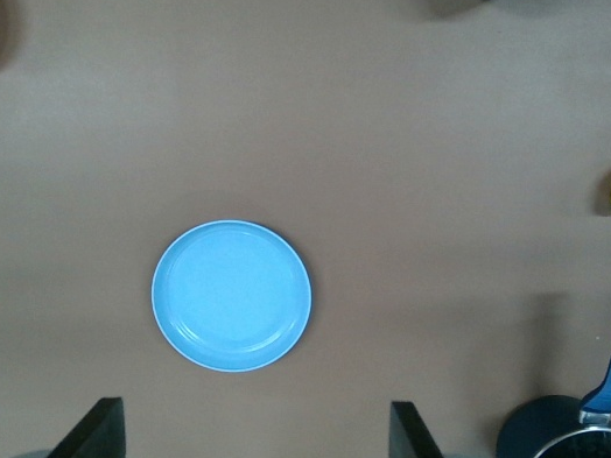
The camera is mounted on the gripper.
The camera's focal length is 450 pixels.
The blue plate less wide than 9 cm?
No.
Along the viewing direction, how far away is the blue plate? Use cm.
Roughly 57.4 cm.
